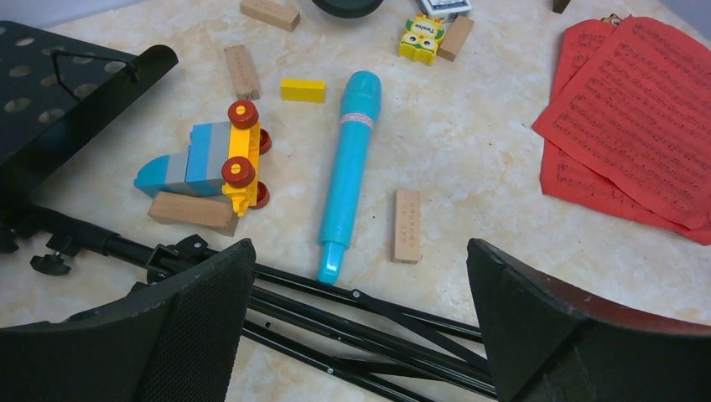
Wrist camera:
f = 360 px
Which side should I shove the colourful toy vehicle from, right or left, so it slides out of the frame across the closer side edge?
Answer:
Right
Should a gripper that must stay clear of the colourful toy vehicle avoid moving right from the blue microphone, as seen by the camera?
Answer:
No
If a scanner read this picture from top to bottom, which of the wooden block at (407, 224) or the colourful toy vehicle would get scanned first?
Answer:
The colourful toy vehicle
